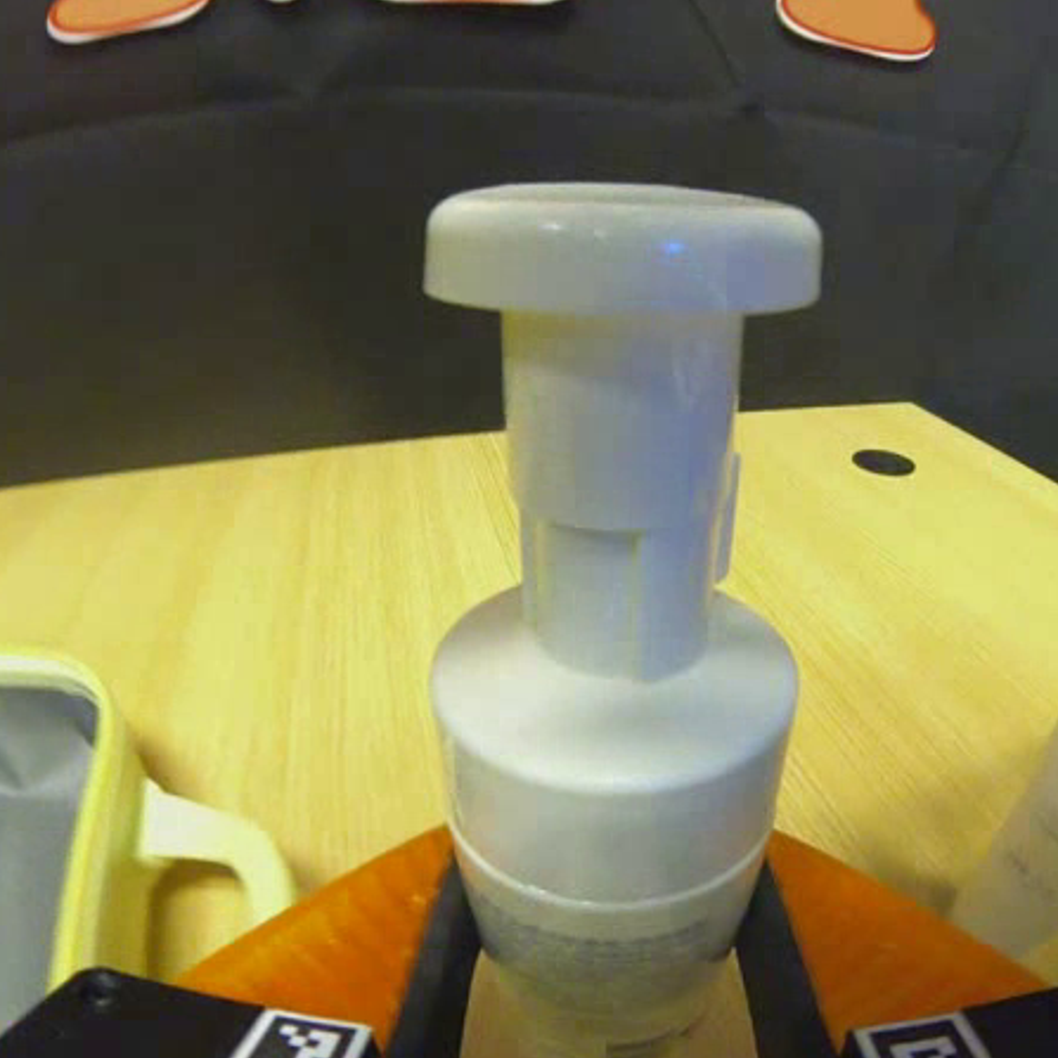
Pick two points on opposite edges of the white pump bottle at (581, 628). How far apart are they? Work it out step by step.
Actual span ≈ 4.3 cm
Opposite edges: (453, 628), (770, 628)
Span in pixels = 770 - 453 = 317 px
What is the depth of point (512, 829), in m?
0.088
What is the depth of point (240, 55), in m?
0.388
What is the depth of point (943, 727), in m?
0.323
